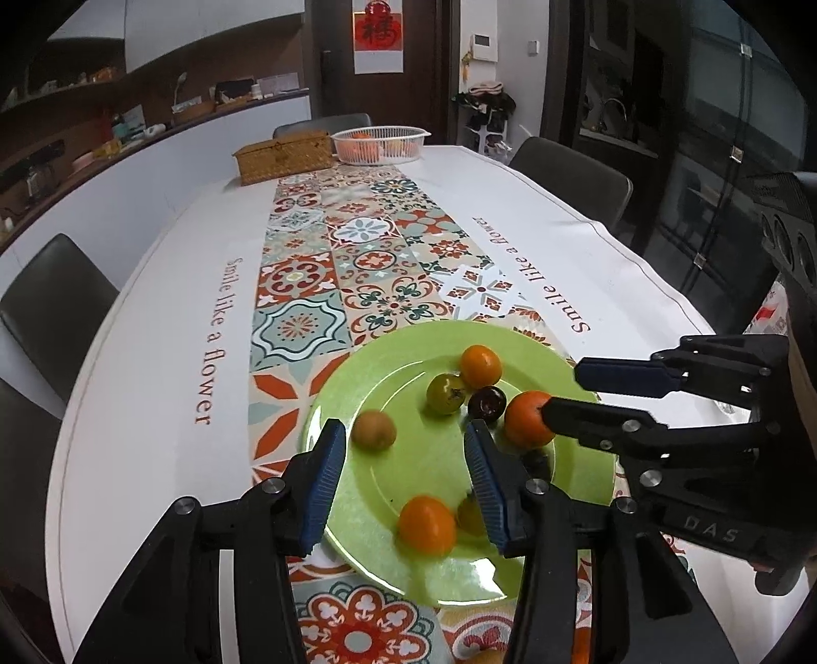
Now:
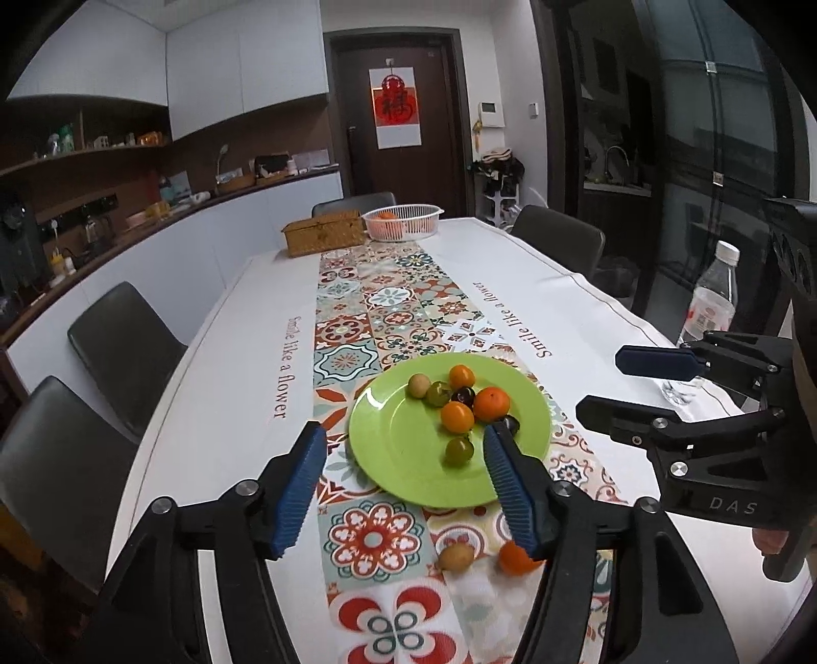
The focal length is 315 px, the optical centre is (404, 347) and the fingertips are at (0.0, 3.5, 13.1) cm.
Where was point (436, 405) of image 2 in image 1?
[443, 414]
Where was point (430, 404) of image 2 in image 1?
[433, 414]
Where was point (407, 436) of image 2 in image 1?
[399, 475]
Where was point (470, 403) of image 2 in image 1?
[497, 416]
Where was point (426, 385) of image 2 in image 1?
[425, 381]
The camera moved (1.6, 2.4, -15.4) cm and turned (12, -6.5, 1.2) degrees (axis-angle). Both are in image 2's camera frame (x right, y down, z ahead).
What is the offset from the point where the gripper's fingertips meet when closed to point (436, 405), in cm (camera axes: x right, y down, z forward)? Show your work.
Match in image 1: (443, 414)
Lens distortion: small
With the camera's turn undone = (443, 414) rotated by (-12, 6.5, -1.2) degrees = (487, 488)
Shift in y = 488 - 405 = 83 px
Pixels from centre = 488 - 347 = 141 px
Depth = (focal length * move down - pixels from centre * move ahead) / shift = (315 * 2.4 - 141 * (-15.4)) / 83 = (756 - (-2171.4)) / 83 = 2927.4 / 83 = 35.3 cm
Right of the camera = (x - centre x) * depth / focal length = (436 - 404) * 35.3 / 315 = 3.6 cm
Down from the camera = (y - centre y) * depth / focal length = (405 - 347) * 35.3 / 315 = 6.5 cm
From the fingertips = (right, down, depth) - fingertips = (3.6, 6.5, 35.3) - (0.0, 3.5, 13.1) = (3.6, 3.0, 22.2) cm
Between the fingers? no
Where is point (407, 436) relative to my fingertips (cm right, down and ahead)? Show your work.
Match in image 1: (399, 475)
Lens distortion: small
With the camera's turn undone = (399, 475) rotated by (-12, 6.5, -1.2) degrees = (440, 561)
Shift in y = 561 - 436 = 125 px
Pixels from centre = 561 - 347 = 214 px
Depth = (focal length * move down - pixels from centre * move ahead) / shift = (315 * 2.4 - 214 * (-15.4)) / 125 = (756 - (-3295.6)) / 125 = 4051.6 / 125 = 32.4 cm
Right of the camera ~ 0.3 cm
Down from the camera ~ 9.6 cm
From the fingertips = (right, down, depth) - fingertips = (0.3, 9.6, 32.4) - (0.0, 3.5, 13.1) = (0.3, 6.1, 19.3) cm
Between the fingers? no
